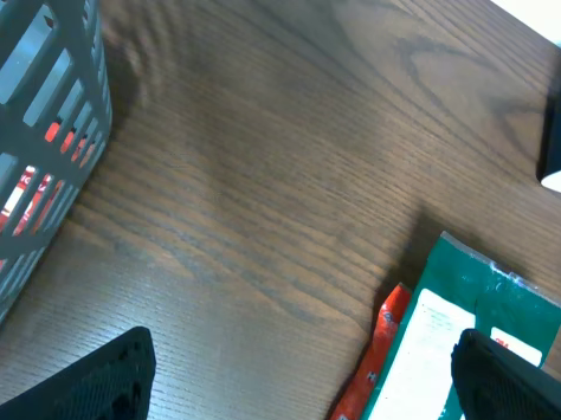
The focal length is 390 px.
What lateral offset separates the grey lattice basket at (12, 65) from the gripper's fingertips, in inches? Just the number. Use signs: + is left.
+2.6
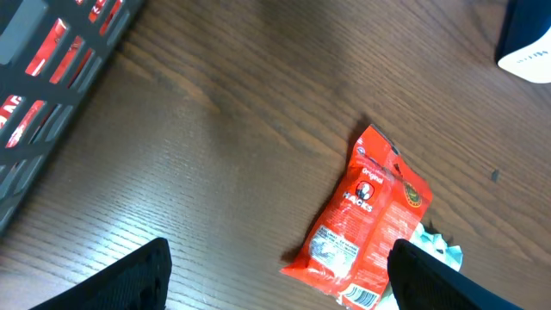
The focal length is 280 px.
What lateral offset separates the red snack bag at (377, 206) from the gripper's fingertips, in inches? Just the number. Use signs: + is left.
-3.7
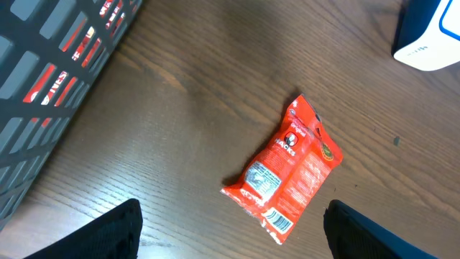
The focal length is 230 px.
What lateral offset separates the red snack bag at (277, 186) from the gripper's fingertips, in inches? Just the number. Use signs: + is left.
-2.2
